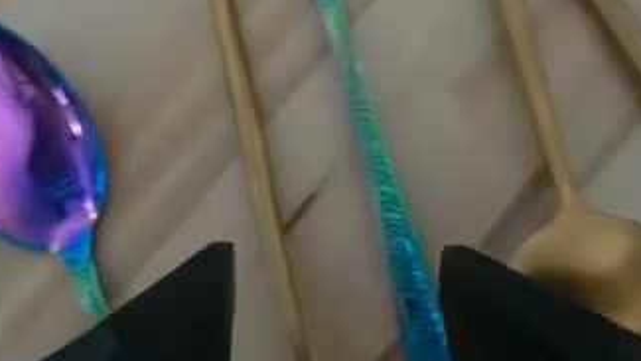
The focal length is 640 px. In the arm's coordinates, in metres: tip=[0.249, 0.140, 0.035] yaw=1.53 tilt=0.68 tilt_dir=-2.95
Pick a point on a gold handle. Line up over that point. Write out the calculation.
Gold handle: at (253, 184)
Going straight down, the gripper lands at: (366, 303)
Gap right in the picture ≈ -0.026 m
Gap up in the picture ≈ 0.029 m
Picture right, in the arm's axes = (cos(yaw), sin(yaw)) = (cos(1.53), sin(1.53)) = (0.041, 0.999)
Picture up, in the arm's axes = (-sin(yaw), cos(yaw)) = (-0.999, 0.041)
Move = gap right · picture right + gap up · picture up = -0.026 · (0.041, 0.999) + 0.029 · (-0.999, 0.041) = (-0.030, -0.025) m
Goal = tip + move = (0.249, 0.140) + (-0.030, -0.025) = (0.219, 0.115) m
Distance to move = √((-0.030)² + (-0.025)²) = 0.039 m
Lined up before moving (within 0.02 m)? 0.039 ≥ 0.02, so no
